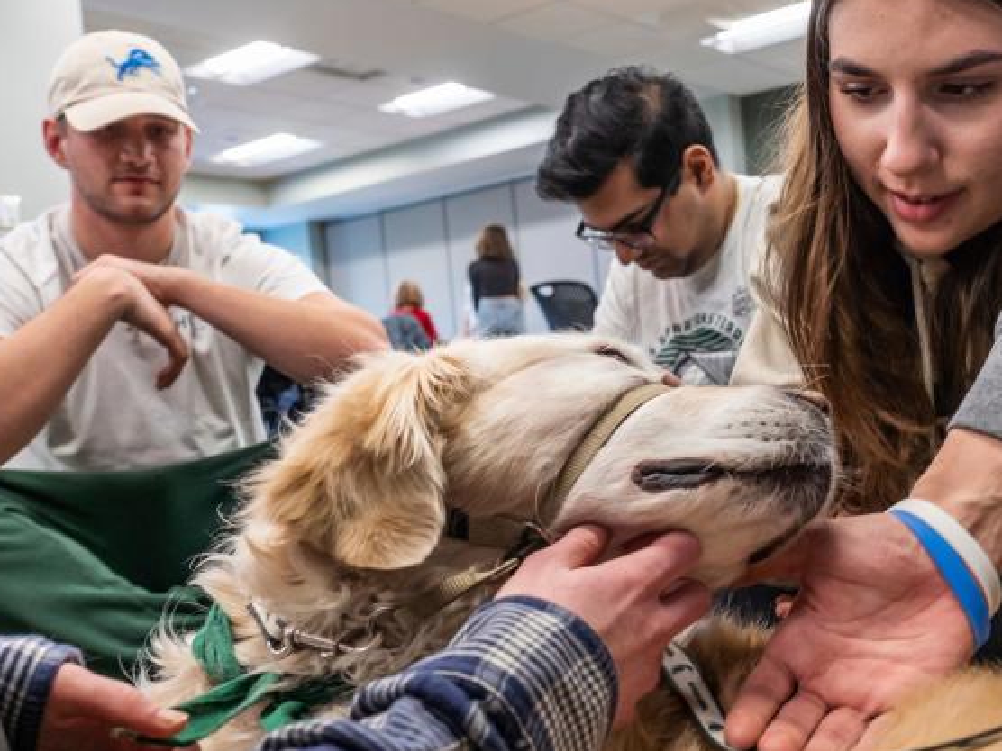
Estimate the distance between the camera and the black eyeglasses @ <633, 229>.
144.8cm.
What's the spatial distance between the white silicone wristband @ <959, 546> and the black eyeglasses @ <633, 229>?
85.4cm.
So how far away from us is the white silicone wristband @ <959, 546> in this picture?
65.1cm.
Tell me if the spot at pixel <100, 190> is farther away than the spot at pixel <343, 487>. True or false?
True.
